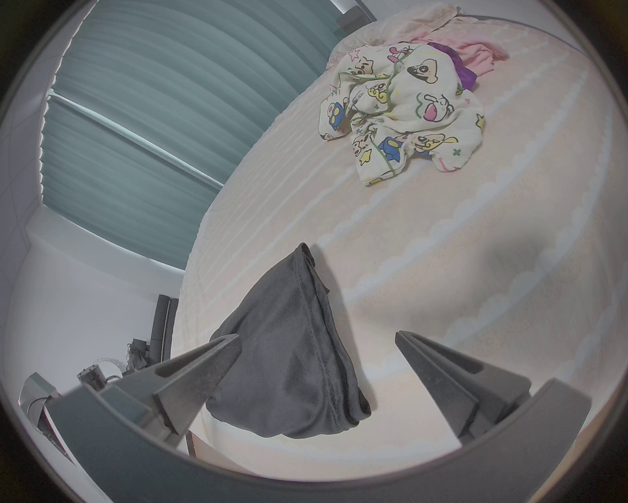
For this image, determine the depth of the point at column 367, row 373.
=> Depth: 12.6 cm.
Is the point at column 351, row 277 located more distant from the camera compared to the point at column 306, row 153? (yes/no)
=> No
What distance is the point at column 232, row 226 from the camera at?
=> Somewhere near 53.6 cm.
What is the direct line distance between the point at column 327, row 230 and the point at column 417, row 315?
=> Looks like 14.6 cm.
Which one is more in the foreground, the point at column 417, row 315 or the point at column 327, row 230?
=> the point at column 417, row 315
